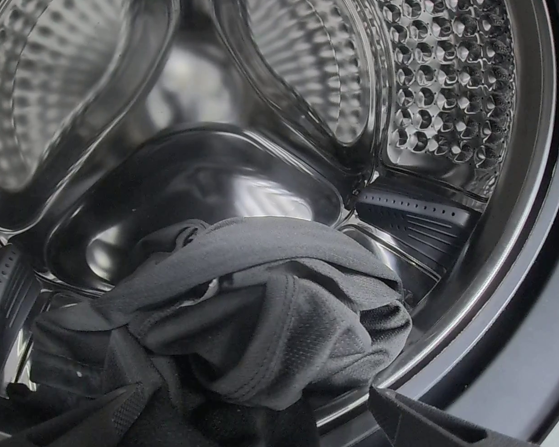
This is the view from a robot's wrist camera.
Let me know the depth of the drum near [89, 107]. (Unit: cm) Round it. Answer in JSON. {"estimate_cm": 15}
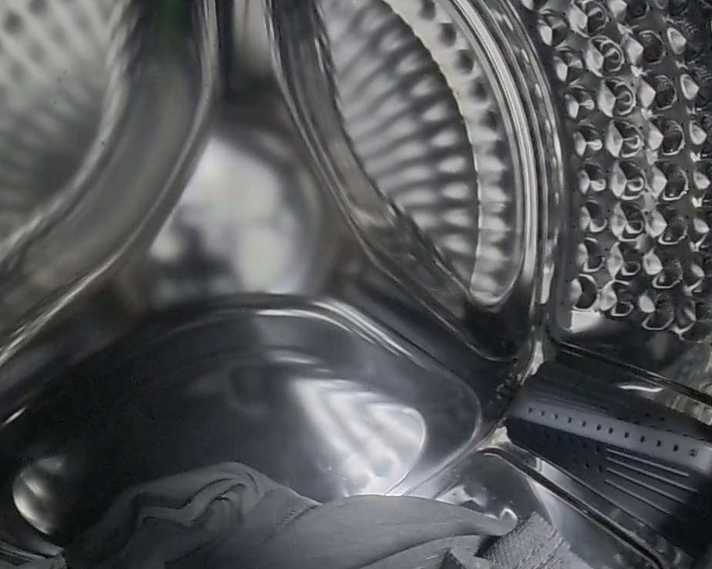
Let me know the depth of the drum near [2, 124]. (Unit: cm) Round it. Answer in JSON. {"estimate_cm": 13}
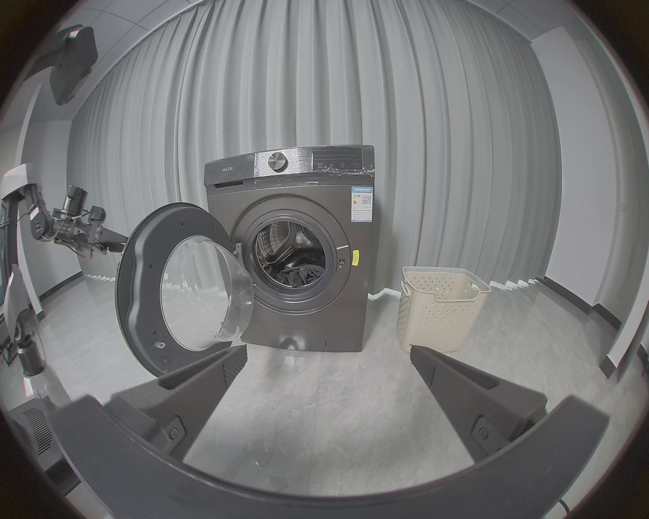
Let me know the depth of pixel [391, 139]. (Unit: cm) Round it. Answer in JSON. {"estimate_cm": 89}
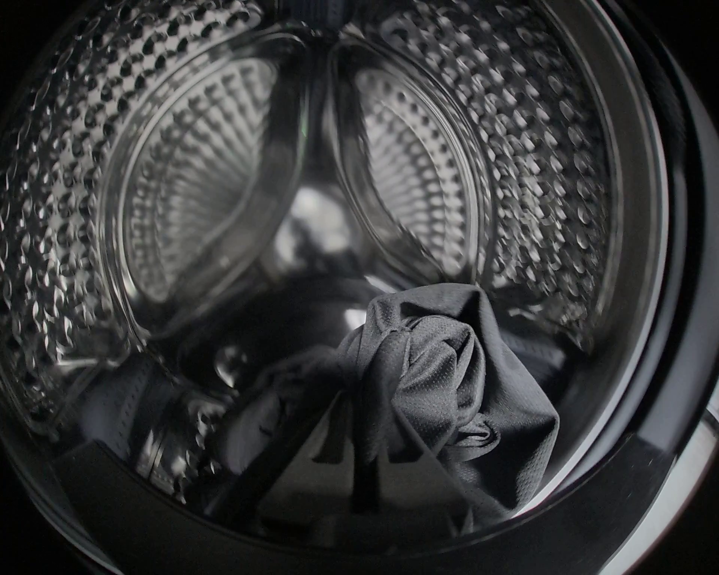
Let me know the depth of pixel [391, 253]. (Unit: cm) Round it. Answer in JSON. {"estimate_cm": 20}
